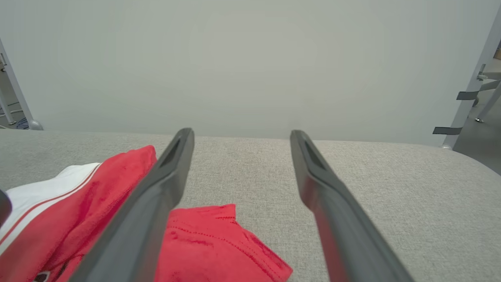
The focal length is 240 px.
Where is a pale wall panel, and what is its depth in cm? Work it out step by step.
Position in the image: (234, 36)
Edge pixels: (3, 41), (485, 41)
Size in the image = 485 - 3 = 482 px
True size ≈ 116.1 cm
Depth = focal length · true size / size in the image = 240 · 116.1 / 482 = 57.8 cm
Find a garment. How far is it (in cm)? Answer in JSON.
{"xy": [209, 246], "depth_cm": 16.7}
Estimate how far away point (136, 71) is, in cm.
61.7
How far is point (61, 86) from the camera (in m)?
0.670
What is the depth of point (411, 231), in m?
0.237
